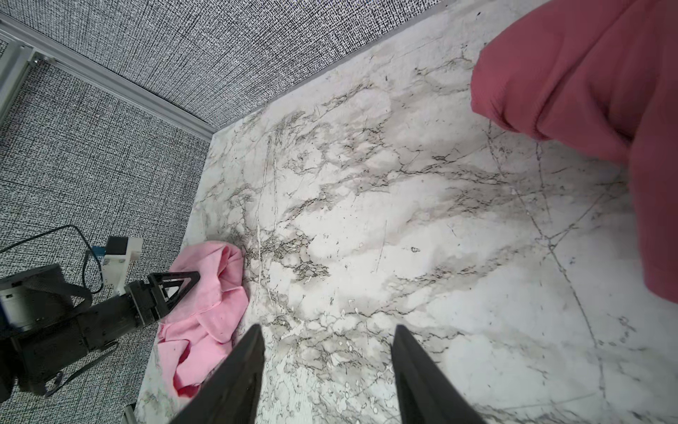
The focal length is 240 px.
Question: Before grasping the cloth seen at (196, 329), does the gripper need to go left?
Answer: Yes.

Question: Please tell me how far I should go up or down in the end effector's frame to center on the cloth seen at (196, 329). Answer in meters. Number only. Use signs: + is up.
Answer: -0.266

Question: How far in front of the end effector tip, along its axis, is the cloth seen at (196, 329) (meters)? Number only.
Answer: 0.207

